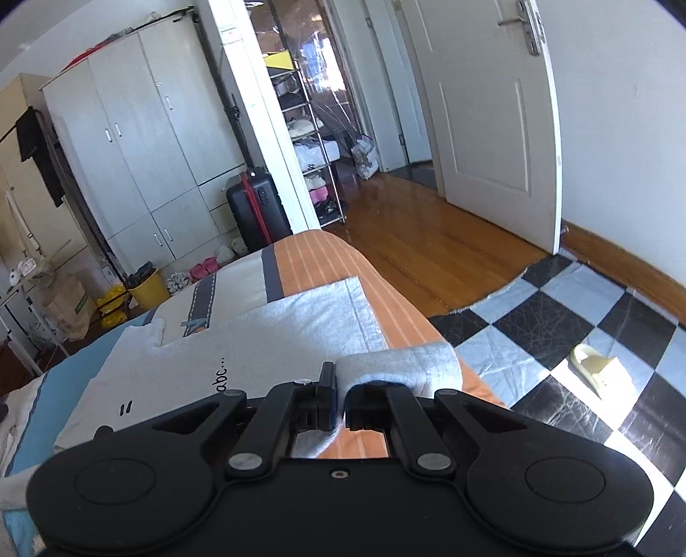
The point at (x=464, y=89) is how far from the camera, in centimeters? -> 115.8 centimeters
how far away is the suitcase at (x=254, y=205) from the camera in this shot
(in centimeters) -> 124.6 centimeters
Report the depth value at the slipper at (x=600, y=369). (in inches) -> 24.5 inches
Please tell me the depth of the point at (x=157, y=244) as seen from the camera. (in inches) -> 70.8 inches
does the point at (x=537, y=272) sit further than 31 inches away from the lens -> Yes
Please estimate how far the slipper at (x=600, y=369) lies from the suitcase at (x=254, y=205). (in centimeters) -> 133.2 centimeters
